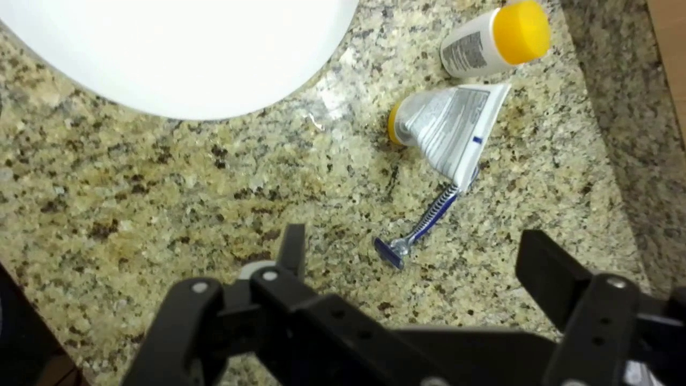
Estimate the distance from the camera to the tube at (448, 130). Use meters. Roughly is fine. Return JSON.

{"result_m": 0.25}

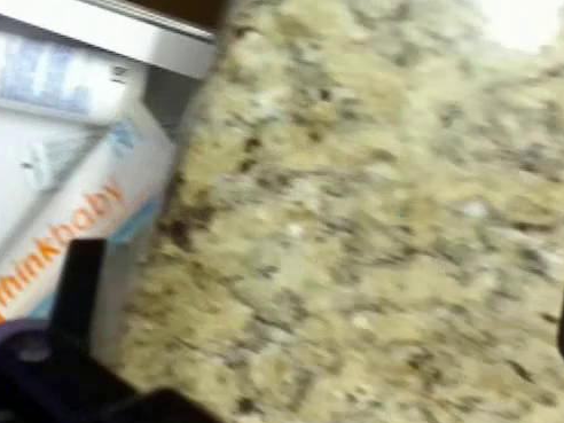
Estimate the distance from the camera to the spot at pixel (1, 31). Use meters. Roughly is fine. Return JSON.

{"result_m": 0.38}

